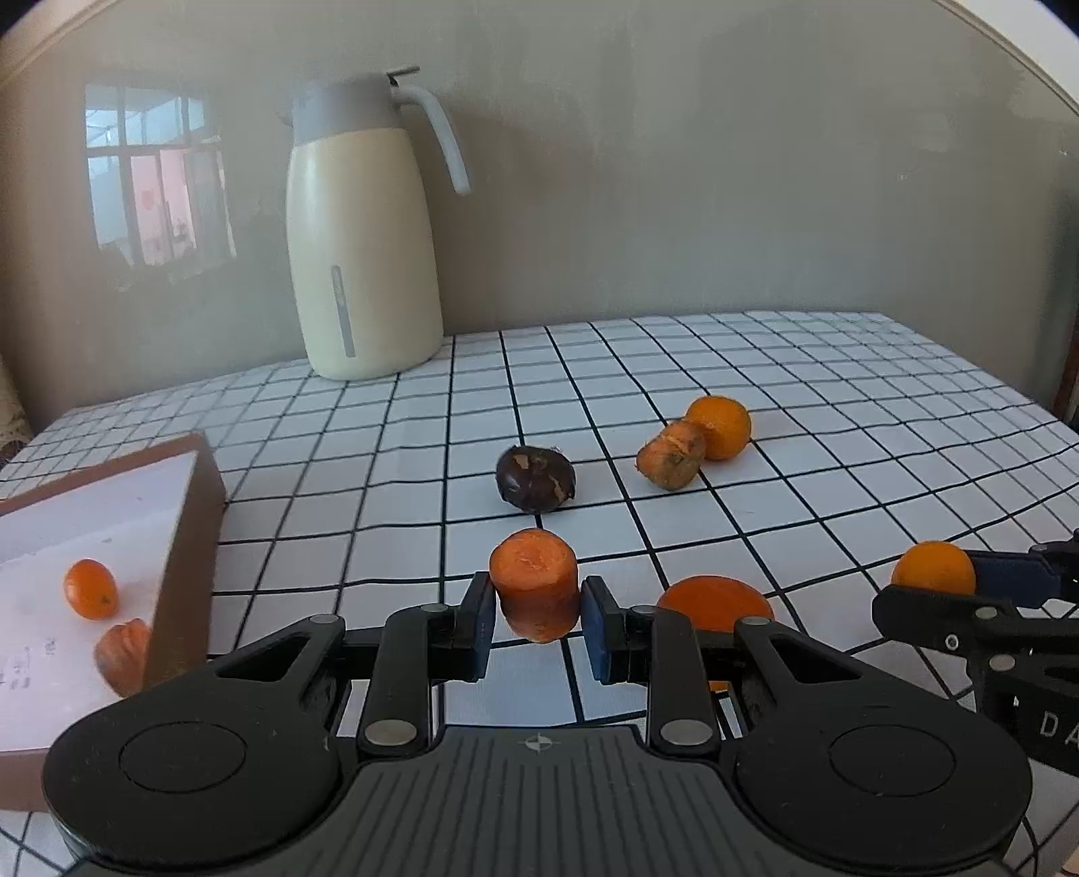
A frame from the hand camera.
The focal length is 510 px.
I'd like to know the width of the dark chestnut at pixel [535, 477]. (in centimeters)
3.9 cm.
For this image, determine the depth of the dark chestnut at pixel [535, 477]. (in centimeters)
24.0 cm.
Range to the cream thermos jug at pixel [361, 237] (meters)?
0.356 m.
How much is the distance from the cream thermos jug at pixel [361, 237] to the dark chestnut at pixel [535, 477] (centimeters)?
26.1 cm.
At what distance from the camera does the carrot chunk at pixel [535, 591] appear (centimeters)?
14.1 cm.
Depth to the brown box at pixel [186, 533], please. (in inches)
7.5 in.
